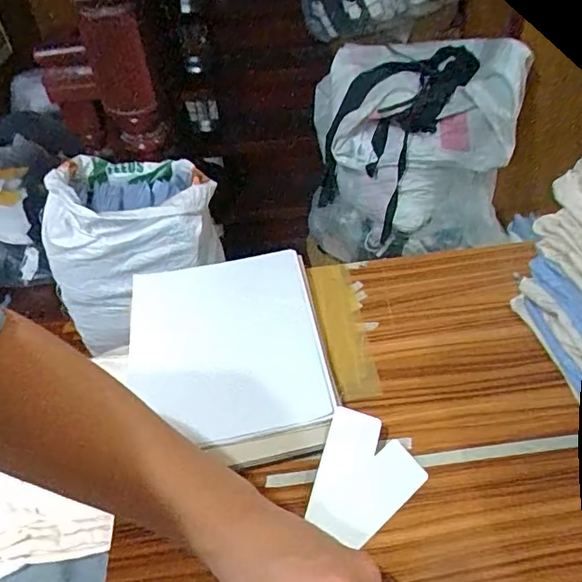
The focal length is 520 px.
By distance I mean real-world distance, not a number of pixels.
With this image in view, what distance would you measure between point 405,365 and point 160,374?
260 millimetres

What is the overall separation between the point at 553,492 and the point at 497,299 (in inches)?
9.15

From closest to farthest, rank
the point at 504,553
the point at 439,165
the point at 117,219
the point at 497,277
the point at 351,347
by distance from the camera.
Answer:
the point at 504,553, the point at 351,347, the point at 497,277, the point at 117,219, the point at 439,165

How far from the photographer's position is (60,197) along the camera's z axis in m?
1.197

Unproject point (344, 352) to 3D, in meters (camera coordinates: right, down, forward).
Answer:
(0.059, 0.068, 0.578)

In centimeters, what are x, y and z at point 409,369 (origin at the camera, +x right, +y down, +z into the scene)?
(12.7, 8.4, 56.2)

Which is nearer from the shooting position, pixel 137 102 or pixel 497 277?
pixel 497 277

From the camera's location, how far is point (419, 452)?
0.493 meters

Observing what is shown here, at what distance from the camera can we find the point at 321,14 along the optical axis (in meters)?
1.414

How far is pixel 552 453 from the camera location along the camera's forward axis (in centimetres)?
48.0

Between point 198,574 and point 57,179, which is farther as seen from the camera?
point 57,179

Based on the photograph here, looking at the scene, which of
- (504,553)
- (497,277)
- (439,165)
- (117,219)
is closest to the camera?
(504,553)

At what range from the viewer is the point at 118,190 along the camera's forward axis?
143.7cm

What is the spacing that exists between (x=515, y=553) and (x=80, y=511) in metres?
0.592

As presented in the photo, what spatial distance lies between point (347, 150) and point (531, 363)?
925mm

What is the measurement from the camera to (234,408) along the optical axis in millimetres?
519

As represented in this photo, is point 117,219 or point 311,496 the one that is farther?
point 117,219

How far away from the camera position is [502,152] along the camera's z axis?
1.237 meters

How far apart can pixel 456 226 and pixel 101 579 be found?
3.537 feet

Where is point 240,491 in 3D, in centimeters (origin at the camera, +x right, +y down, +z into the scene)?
(-3.3, 13.1, 34.3)

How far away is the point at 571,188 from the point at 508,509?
0.970 ft

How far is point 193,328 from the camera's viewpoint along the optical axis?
58.6 centimetres

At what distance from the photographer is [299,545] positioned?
0.302 metres
